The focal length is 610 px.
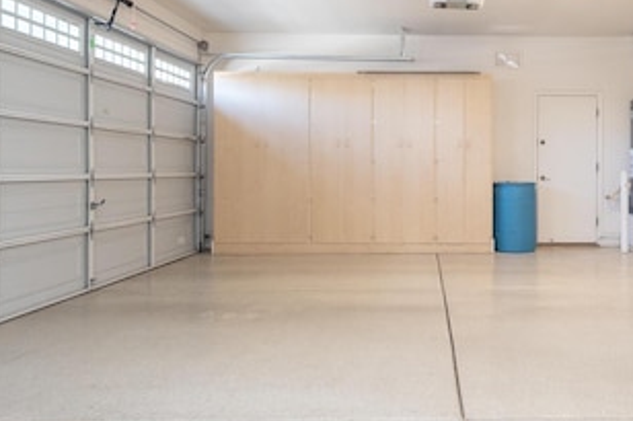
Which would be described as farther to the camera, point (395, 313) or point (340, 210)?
point (340, 210)

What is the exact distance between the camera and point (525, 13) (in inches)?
254

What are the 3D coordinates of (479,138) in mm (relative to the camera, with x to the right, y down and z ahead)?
(2057, -900, 7414)

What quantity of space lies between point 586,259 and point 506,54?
2.91 meters

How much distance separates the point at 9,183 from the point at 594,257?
19.0 ft

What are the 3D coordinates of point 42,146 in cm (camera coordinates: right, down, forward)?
(-200, -51, 498)

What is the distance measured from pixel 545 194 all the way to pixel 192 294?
4.79 m

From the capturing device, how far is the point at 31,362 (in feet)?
12.3

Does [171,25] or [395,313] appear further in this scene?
[171,25]

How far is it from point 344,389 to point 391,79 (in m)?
5.21

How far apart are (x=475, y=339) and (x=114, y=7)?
4438mm

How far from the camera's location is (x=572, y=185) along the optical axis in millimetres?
7821

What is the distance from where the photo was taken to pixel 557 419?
8.26 feet

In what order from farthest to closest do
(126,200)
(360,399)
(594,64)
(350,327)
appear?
(594,64)
(126,200)
(350,327)
(360,399)

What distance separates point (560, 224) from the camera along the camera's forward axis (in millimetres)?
7906

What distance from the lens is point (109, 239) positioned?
6155mm

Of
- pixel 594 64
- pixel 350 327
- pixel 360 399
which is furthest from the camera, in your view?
pixel 594 64

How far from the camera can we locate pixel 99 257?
5.98 meters

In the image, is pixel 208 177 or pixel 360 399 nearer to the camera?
pixel 360 399

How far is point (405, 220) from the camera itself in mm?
7655

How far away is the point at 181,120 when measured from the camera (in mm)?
7646

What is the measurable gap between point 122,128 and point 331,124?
99.9 inches

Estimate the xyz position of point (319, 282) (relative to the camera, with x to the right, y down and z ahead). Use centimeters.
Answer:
(7, 64, 587)
